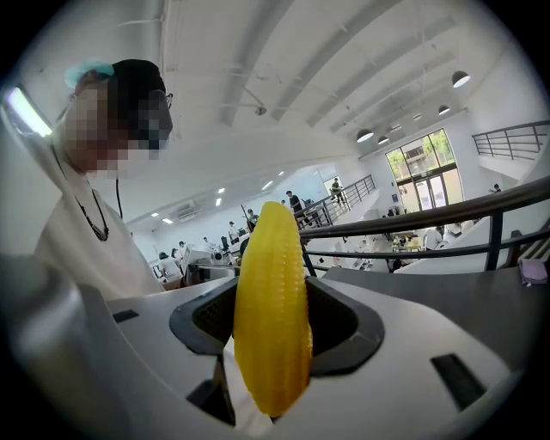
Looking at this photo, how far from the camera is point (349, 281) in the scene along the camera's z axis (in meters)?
0.63
